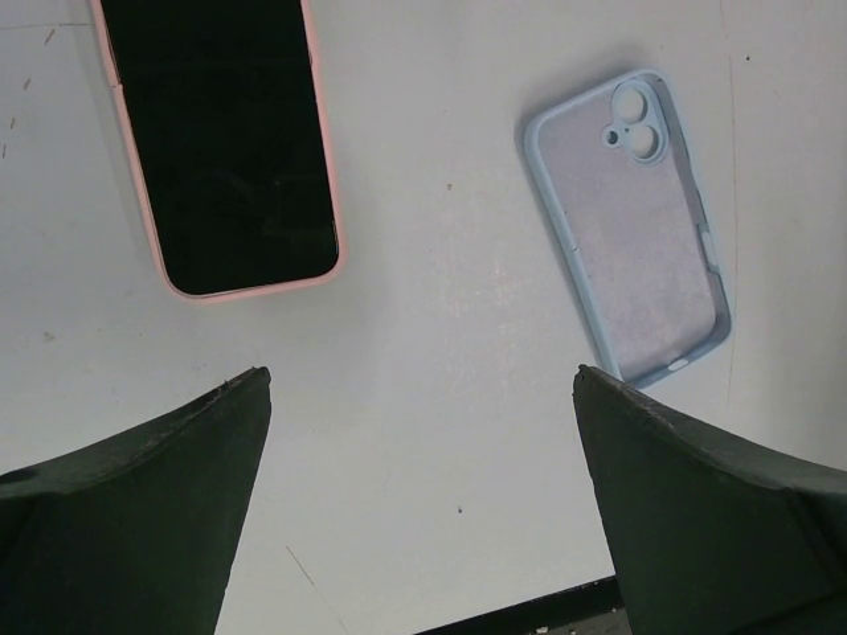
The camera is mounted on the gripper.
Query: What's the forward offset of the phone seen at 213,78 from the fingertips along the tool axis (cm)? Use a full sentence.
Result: The approach-axis offset between the TCP and the phone seen at 213,78 is 11.3 centimetres.
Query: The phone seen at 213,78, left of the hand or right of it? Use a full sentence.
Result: The side of the gripper that the phone seen at 213,78 is on is the left.
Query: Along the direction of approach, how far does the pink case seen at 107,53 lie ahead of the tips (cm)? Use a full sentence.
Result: The gripper's remaining advance to be level with the pink case seen at 107,53 is 11.0 centimetres.
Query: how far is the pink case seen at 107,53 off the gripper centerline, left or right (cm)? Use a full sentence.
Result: Lining my fingers up with the pink case seen at 107,53 takes a sideways move of 11.3 centimetres to the left.
